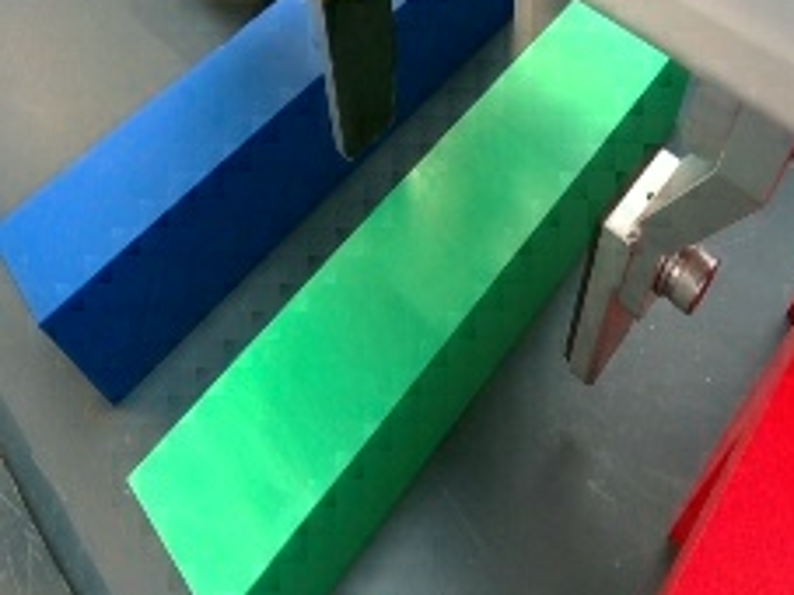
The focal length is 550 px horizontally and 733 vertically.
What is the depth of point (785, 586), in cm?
8.0
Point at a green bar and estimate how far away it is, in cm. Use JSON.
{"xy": [264, 495], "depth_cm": 12.1}
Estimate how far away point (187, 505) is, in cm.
12.1
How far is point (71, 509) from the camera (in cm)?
16.2
